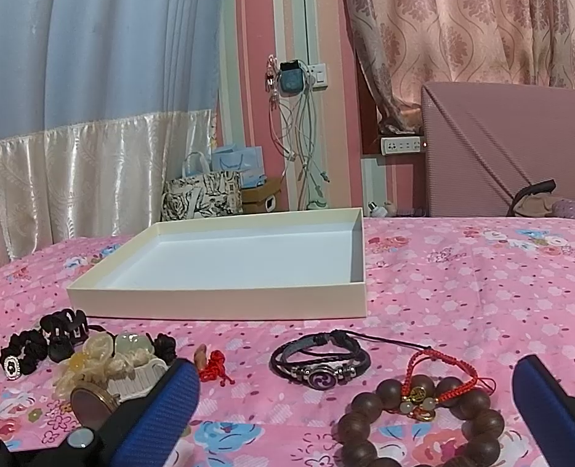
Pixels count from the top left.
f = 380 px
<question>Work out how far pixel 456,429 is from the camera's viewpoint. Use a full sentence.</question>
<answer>The image puts pixel 456,429 at a depth of 7.3 in.</answer>
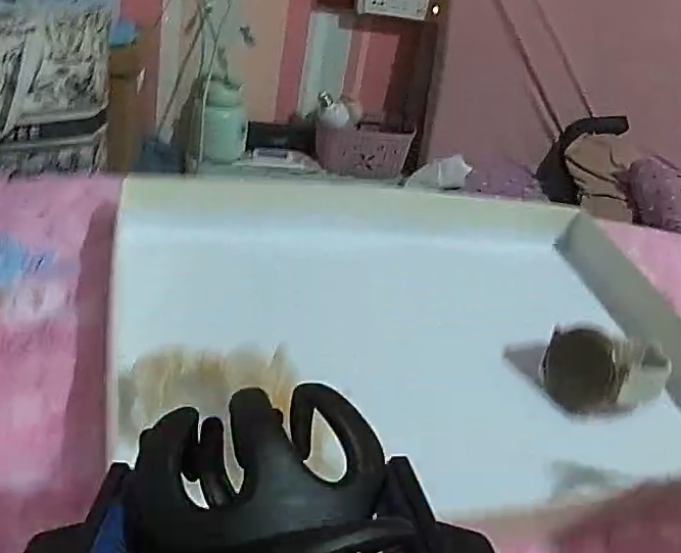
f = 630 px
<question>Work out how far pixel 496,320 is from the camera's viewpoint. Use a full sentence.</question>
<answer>The image puts pixel 496,320 at a depth of 14.5 in.</answer>
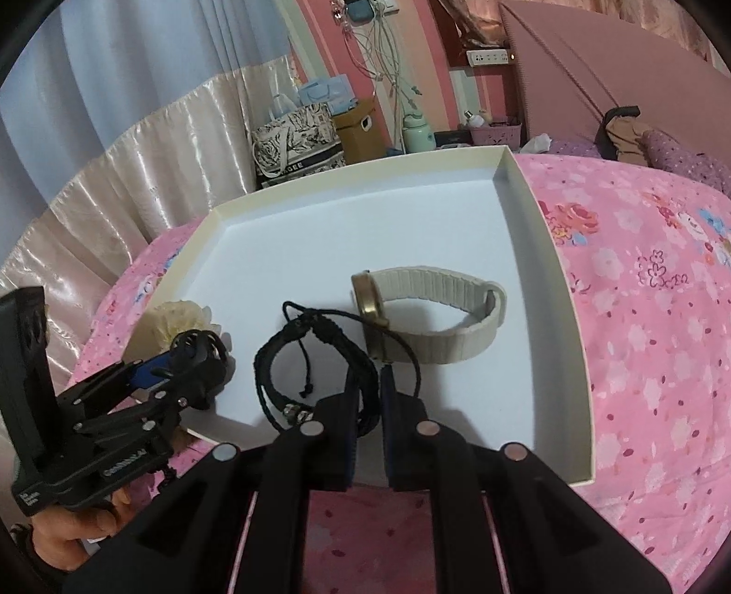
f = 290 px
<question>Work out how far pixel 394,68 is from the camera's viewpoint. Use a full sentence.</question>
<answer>The image puts pixel 394,68 at a depth of 31.1 in.</answer>
